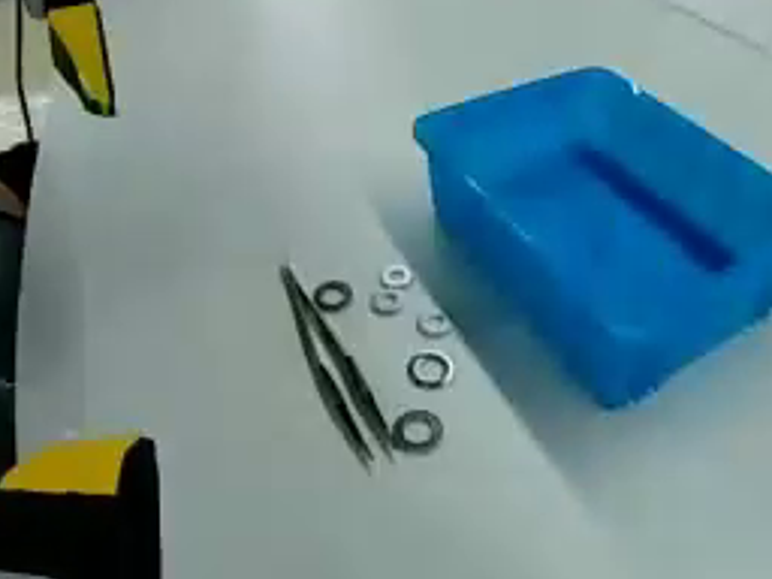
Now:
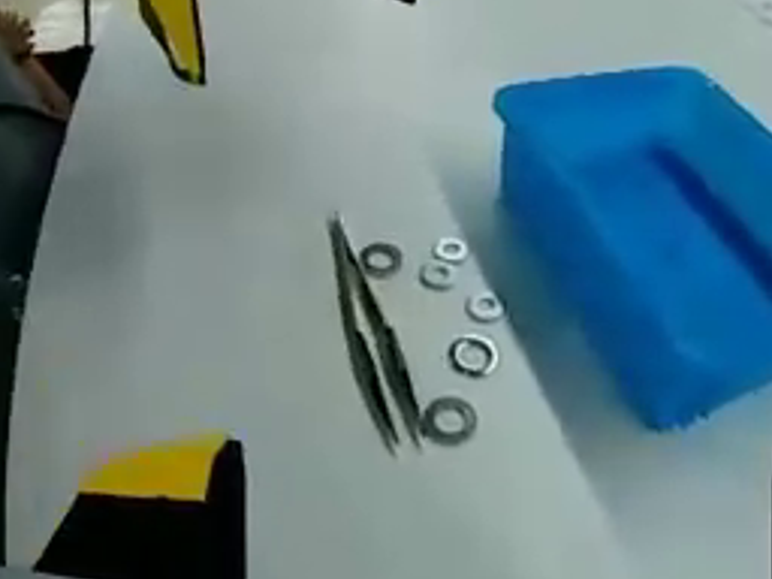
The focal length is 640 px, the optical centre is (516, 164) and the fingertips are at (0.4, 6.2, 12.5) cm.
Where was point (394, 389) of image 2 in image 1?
[362, 411]
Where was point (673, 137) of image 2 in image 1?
[591, 135]
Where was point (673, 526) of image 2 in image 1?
[640, 495]
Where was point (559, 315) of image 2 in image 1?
[504, 318]
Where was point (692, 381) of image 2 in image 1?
[633, 358]
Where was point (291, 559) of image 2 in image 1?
[284, 576]
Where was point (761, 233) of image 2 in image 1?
[688, 210]
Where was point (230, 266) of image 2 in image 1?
[194, 325]
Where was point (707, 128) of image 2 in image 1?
[621, 121]
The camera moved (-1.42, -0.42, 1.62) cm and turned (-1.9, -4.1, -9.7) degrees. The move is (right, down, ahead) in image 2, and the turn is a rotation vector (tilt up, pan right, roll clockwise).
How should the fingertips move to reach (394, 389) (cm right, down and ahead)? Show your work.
In image 1: (362, 411)
Lens distortion: too large to triangulate
Estimated depth ≈ 22.2 cm
Right of the camera ≈ -4.5 cm
Down from the camera ≈ 8.3 cm
From the fingertips = (right, down, depth) - fingertips = (-4.5, 8.3, 22.2) - (0.4, 6.2, 12.5) = (-4.9, 2.1, 9.7) cm
Would the fingertips close on that exact spot? no
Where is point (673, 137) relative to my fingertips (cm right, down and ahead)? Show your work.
In image 1: (591, 135)
Lens distortion: too large to triangulate
Estimated depth ≈ 35.0 cm
Right of the camera ≈ 8.8 cm
Down from the camera ≈ -1.5 cm
From the fingertips = (right, down, depth) - fingertips = (8.8, -1.5, 35.0) - (0.4, 6.2, 12.5) = (8.4, -7.7, 22.5) cm
Would the fingertips close on that exact spot? no
